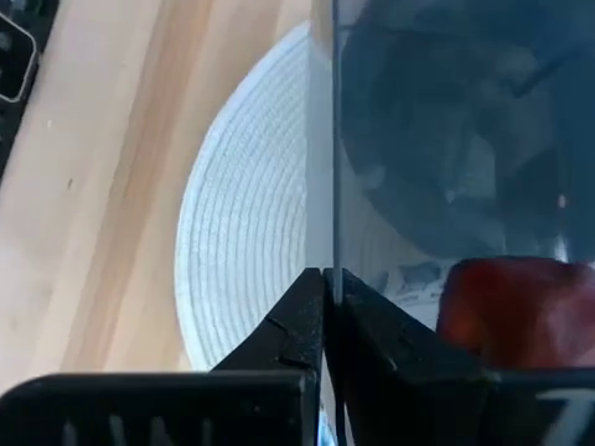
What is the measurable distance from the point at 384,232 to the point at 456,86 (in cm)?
9.5

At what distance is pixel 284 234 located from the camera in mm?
247

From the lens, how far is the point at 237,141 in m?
0.251

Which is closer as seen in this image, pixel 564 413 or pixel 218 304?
pixel 564 413

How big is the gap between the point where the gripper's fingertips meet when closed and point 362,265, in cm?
12.4

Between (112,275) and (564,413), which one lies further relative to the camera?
(112,275)

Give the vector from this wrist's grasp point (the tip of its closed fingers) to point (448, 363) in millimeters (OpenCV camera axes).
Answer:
(12, 3, -48)

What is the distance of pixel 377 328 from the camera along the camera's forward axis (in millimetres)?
73

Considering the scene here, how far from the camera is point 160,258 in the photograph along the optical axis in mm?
247

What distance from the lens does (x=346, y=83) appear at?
229mm

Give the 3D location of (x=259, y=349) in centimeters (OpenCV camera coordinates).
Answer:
(-0.6, 2.0, 6.4)

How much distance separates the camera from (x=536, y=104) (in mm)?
235

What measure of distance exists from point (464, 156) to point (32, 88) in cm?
26.7

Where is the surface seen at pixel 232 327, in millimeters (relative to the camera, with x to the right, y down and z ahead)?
(-39, 63, 244)

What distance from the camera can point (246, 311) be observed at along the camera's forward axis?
0.802 feet

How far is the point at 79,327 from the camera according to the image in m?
0.245

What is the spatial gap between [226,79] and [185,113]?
33 mm

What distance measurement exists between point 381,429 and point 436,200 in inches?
7.14

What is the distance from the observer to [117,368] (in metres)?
0.244

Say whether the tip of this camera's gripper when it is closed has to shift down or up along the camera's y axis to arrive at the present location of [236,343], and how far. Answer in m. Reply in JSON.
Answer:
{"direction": "down", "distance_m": 0.054}

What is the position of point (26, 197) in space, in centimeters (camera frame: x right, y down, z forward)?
(-16.9, -1.6, 25.0)

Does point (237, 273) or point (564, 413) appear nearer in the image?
point (564, 413)

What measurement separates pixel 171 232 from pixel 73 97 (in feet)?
0.351

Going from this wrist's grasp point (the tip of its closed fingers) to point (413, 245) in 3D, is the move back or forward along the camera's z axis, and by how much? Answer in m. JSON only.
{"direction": "forward", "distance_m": 0.120}

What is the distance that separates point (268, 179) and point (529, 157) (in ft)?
0.510
